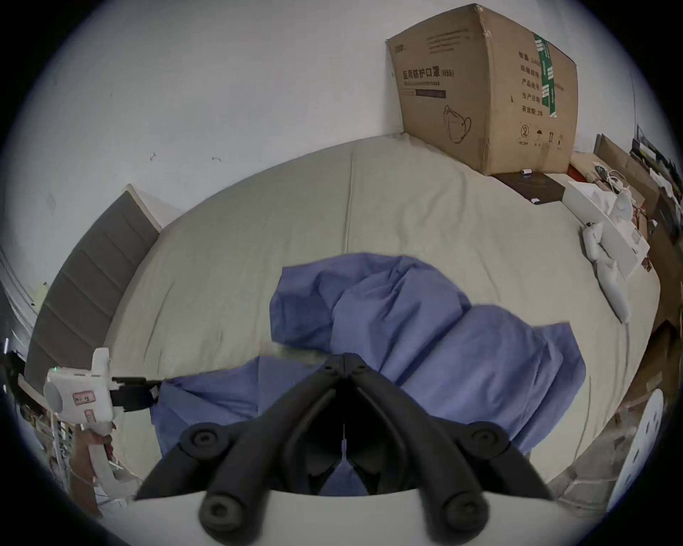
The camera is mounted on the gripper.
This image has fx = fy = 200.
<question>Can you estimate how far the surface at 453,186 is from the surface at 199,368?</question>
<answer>626 mm.</answer>
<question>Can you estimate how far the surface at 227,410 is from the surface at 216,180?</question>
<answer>1045 mm.</answer>
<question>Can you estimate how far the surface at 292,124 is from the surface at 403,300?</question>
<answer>917 mm.</answer>
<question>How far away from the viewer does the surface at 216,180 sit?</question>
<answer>840 mm.</answer>
